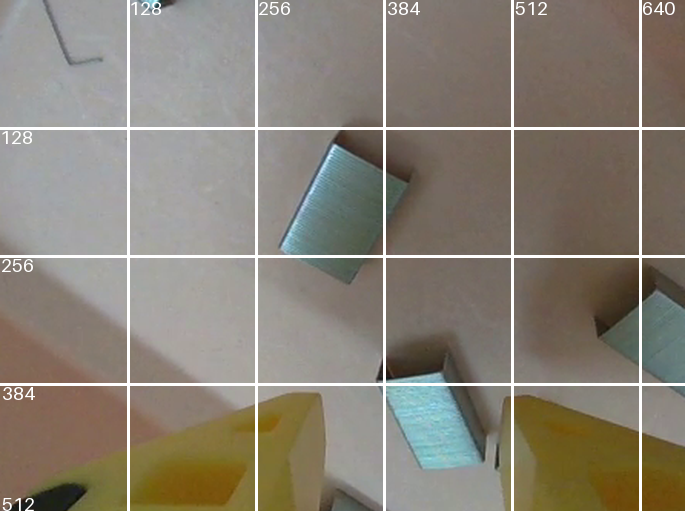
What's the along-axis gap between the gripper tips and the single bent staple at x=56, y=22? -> 0.02 m
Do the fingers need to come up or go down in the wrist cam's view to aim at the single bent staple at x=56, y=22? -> up
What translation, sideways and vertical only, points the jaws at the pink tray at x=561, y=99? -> right 0.02 m, up 0.05 m
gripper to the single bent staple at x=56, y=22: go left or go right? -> left
